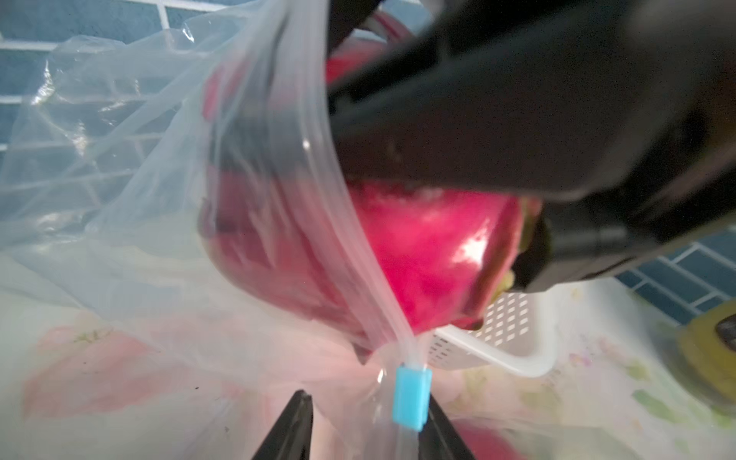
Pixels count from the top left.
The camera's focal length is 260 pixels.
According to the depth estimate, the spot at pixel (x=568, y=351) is 0.340 meters from the camera.
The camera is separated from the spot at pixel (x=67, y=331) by 0.231 meters.
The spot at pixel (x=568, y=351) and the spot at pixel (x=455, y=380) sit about 0.185 meters from each other.
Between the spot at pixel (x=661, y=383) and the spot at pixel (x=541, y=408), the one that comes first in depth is the spot at pixel (x=541, y=408).
